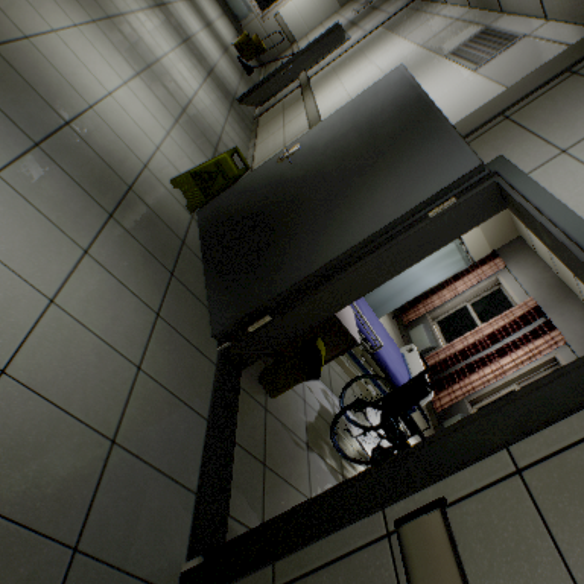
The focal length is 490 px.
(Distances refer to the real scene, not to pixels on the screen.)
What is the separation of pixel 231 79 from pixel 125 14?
363 centimetres

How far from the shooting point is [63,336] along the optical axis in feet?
7.64

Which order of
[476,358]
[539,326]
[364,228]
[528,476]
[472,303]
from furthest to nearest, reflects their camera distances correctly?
[472,303], [476,358], [539,326], [364,228], [528,476]

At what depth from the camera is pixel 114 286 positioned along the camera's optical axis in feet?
9.40

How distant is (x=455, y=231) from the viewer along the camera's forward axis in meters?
2.91

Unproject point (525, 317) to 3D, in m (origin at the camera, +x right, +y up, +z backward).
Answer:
(4.24, -0.46, -8.25)

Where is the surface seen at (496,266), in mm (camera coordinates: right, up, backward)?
(4317, 511, -9755)

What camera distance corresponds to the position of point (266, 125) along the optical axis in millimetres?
8189

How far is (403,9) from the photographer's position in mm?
8250

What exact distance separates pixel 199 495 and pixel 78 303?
1.09m

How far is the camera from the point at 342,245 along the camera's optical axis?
122 inches

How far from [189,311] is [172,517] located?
58.5 inches

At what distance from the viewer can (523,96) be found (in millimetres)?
3250

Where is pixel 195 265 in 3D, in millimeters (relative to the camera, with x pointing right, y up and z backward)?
(-684, 173, -3853)

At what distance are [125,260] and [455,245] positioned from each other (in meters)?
3.96

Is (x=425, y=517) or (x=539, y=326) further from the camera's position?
(x=539, y=326)

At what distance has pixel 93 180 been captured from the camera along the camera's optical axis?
11.0 ft

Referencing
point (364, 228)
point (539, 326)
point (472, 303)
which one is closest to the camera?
point (364, 228)

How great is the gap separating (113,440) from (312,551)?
1008mm

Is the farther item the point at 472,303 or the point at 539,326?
the point at 472,303

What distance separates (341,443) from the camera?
423 cm

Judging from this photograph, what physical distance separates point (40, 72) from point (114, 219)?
113 centimetres

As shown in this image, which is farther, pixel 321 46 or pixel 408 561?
pixel 321 46
